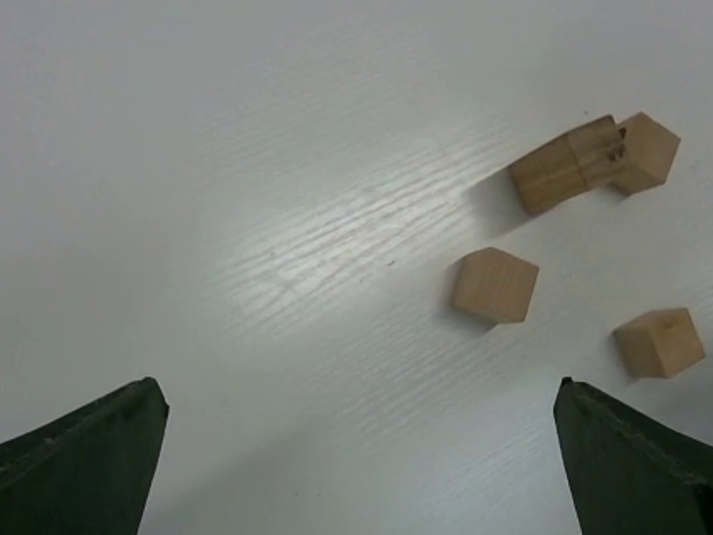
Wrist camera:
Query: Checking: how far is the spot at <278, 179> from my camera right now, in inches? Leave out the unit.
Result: 12.9
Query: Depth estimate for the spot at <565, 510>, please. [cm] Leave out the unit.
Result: 34.5
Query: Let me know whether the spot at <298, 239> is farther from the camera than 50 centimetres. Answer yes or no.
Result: no
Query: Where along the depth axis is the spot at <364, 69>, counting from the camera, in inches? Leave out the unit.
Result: 13.6
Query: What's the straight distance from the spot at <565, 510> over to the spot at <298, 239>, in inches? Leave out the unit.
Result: 8.0
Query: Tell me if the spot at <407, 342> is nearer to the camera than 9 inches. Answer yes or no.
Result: no
